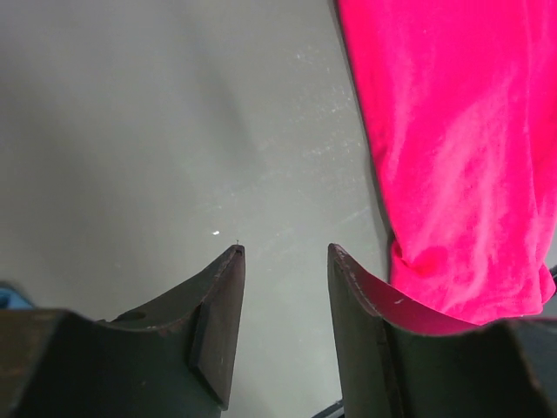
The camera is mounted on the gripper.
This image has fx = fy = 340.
depth to the shirt near [452, 157]: 26.3 centimetres
viewer distance to the point at [475, 265]: 31.3 centimetres
farther object (the point at [457, 116] | the point at [207, 299]): The point at [457, 116]
lens-to-point at [506, 219] distance: 30.1 centimetres
depth offset the point at [397, 77] relative to the point at [20, 145]: 4.1 centimetres
